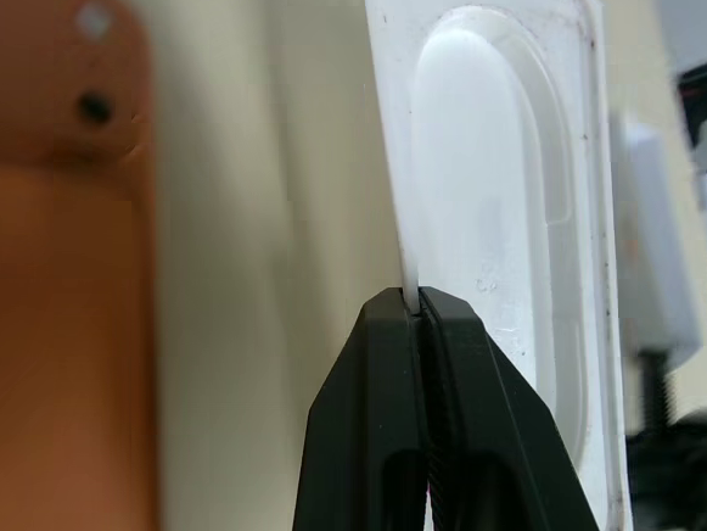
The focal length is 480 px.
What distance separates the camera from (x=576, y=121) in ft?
0.515

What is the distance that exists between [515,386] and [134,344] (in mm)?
80

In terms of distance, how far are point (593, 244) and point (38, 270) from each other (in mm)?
156

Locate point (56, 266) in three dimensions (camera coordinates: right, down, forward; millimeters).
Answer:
(-60, 0, 97)

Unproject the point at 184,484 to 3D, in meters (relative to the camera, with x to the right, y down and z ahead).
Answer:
(-0.039, 0.050, 0.111)

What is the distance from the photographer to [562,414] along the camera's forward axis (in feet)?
0.491

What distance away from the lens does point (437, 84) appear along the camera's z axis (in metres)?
0.135

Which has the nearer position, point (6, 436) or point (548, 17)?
point (6, 436)

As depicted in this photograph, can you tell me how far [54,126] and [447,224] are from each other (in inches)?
3.80

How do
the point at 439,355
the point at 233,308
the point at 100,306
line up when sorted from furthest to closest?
the point at 233,308 → the point at 100,306 → the point at 439,355

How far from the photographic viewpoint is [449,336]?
73 millimetres

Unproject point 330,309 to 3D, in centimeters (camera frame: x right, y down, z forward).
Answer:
(-0.7, 1.4, 15.2)

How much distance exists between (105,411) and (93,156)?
5.4 centimetres

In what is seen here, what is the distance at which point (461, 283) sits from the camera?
13.5cm

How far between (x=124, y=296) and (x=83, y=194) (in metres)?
0.023

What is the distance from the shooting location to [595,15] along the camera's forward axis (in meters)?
0.160

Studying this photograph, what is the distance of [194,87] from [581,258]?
0.131m

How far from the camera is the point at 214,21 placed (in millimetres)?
142

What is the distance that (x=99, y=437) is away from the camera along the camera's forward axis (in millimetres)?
96

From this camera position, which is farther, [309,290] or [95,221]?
[309,290]

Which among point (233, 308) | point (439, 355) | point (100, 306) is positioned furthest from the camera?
point (233, 308)

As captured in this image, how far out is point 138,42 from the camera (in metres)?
0.114
